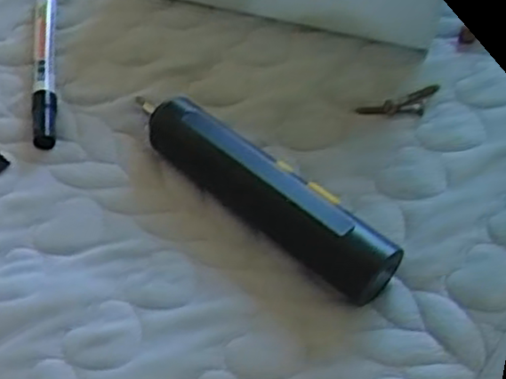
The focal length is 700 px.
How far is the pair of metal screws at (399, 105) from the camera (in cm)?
42.8
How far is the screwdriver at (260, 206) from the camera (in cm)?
38.3
